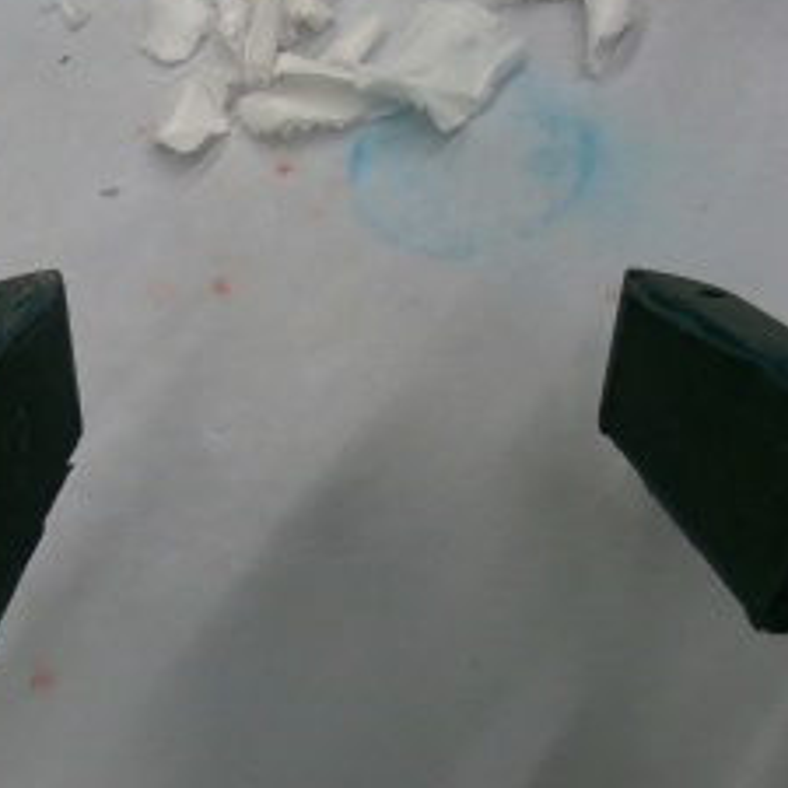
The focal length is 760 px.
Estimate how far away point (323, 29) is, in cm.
16.8
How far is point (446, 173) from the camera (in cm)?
14.1
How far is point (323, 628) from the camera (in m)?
0.110
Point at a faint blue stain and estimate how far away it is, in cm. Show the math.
Pixel: (467, 190)
Opposite edges: (354, 213), (600, 131)
Size in the image = √((600 - 354)² + (213 - 131)²) = 259 px
Actual size ≈ 4.6 cm
Distance from the camera = focal length × actual size / size in the image = 760 × 4.6 / 259 = 13.5 cm
